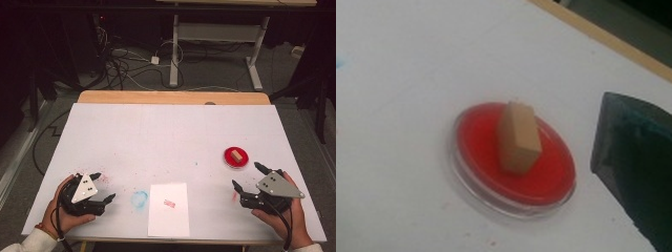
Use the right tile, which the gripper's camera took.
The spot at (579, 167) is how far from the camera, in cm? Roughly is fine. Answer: Approximately 27 cm.
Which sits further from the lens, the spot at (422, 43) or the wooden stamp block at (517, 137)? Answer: The spot at (422, 43).
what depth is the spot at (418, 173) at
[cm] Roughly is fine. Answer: Approximately 20 cm.
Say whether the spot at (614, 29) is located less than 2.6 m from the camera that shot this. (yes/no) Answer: Yes.
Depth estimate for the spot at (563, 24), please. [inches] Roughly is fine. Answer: Approximately 17 in.
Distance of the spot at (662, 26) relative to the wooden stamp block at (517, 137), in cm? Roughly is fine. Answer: Approximately 155 cm.
